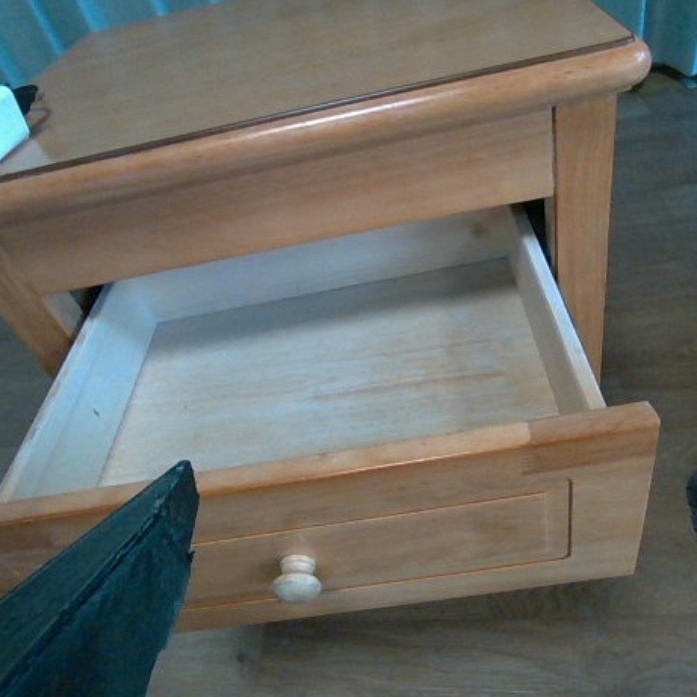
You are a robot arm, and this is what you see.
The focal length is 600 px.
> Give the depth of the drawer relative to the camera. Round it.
17 inches
